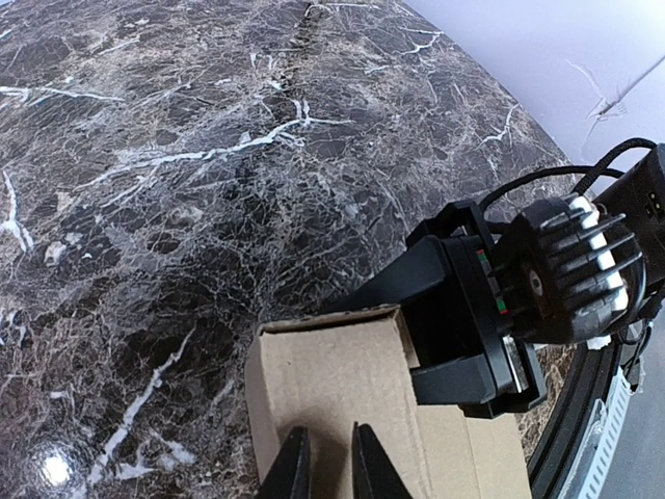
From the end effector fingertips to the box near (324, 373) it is 0.9 in.
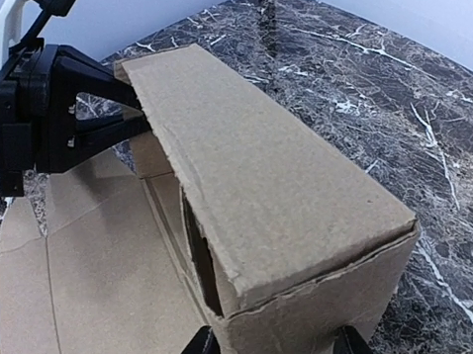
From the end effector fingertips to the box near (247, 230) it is 1.5 in.
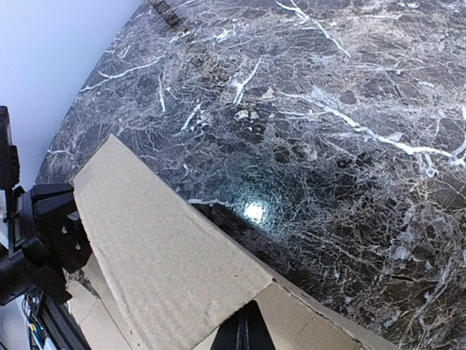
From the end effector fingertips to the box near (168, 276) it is 1.2 in.
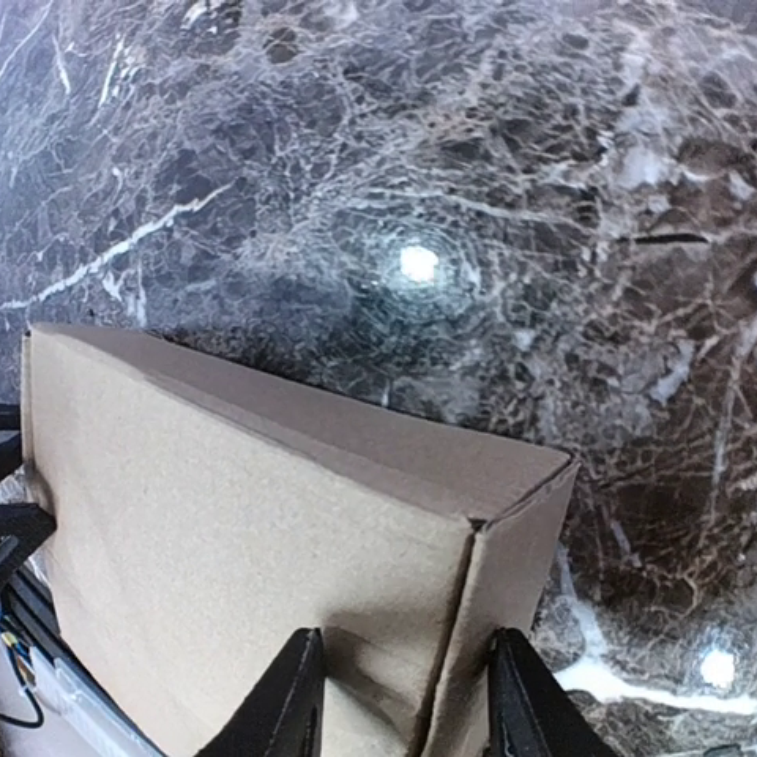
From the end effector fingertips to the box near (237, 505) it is 1.8 in.
